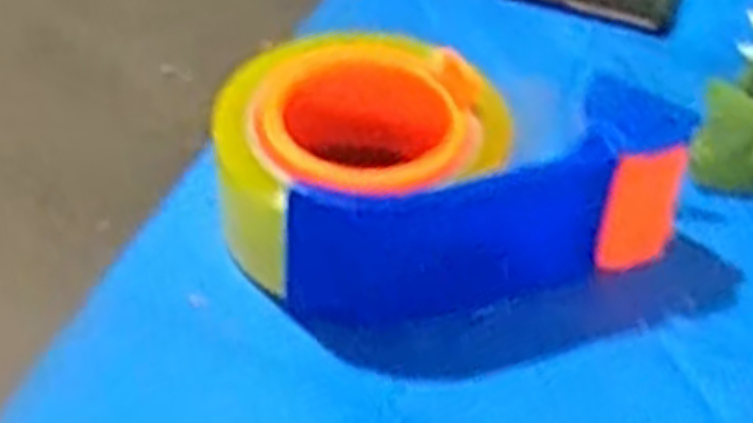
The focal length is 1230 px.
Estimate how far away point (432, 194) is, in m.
0.410
